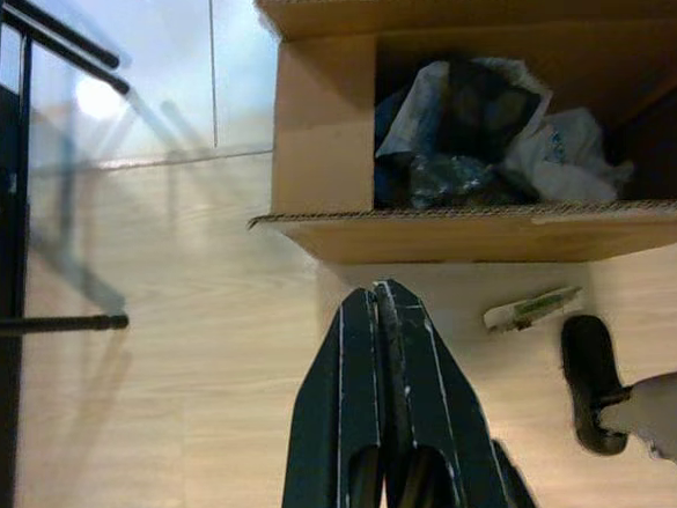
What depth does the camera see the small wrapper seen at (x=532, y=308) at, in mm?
649 millimetres or so.
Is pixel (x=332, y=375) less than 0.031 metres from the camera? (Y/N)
N.
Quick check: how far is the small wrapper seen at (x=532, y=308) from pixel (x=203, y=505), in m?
They're about 0.546 metres apart.
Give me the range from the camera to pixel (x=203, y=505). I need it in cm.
Depth: 67.2 centimetres.
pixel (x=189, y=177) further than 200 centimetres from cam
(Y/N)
N.
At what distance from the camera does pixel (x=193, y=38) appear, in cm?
It's 75.4 centimetres away.
